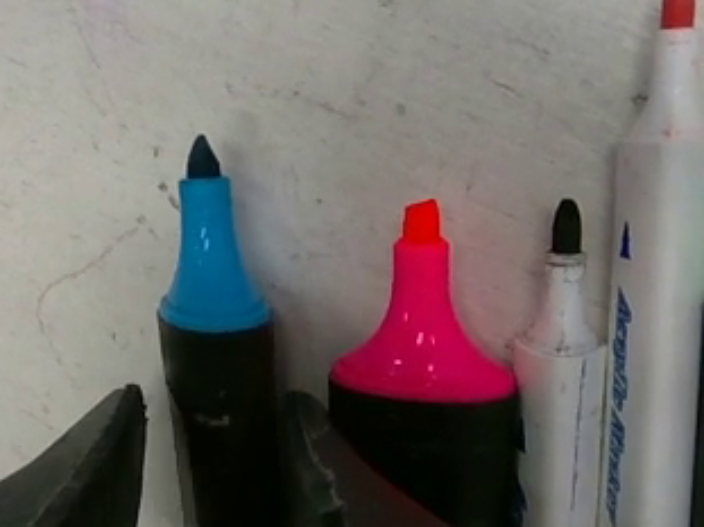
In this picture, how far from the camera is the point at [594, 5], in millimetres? 126 millimetres.
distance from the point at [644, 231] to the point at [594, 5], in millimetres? Straight line: 31 millimetres.
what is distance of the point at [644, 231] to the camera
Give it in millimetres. About 123 millimetres.
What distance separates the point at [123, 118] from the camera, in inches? It's about 6.0 inches away.
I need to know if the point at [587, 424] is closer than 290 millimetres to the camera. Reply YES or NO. YES
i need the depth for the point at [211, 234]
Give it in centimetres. It's about 13.0 centimetres away.
